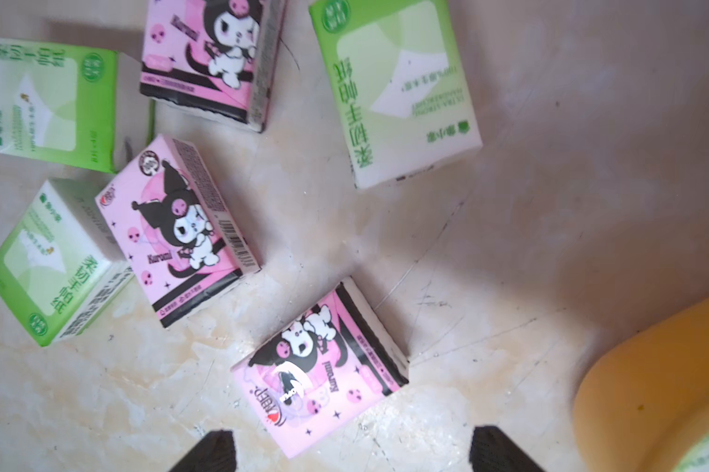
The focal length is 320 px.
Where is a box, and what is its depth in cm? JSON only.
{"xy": [388, 41], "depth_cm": 12.2}
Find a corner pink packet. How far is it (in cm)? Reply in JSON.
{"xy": [160, 204], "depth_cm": 15.1}
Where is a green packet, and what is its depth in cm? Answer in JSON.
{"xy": [70, 111], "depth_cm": 15.2}
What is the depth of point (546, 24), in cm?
13.6
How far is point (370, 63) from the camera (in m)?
0.125
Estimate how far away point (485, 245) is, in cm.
15.2
